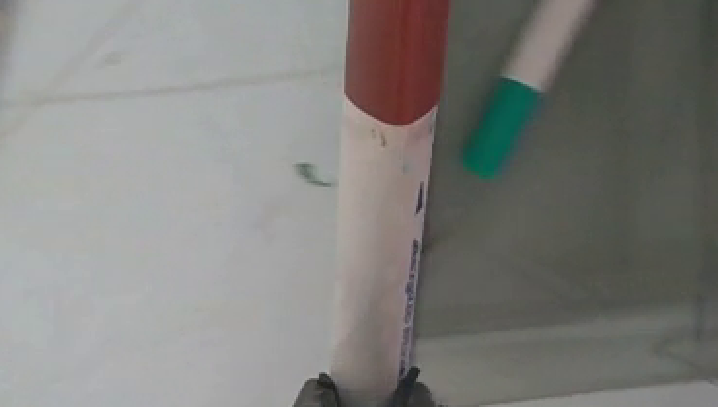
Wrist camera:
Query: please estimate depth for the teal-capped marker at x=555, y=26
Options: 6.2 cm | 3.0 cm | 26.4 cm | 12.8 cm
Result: 26.4 cm
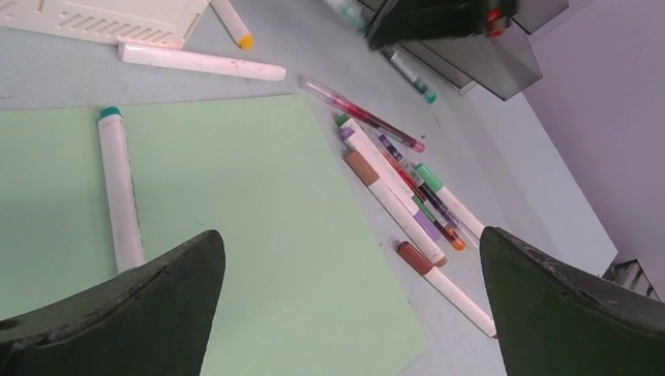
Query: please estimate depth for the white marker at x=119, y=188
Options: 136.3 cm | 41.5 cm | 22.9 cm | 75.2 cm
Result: 22.9 cm
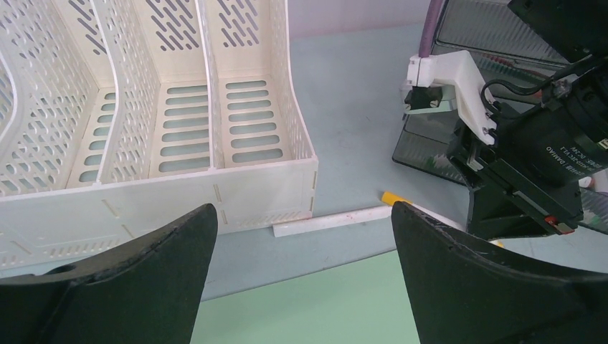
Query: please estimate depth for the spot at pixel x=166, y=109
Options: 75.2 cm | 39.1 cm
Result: 39.1 cm
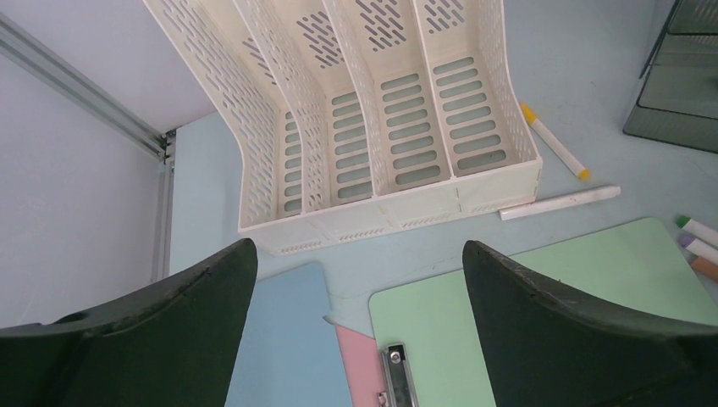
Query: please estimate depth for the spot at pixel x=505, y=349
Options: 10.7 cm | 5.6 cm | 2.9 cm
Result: 10.7 cm
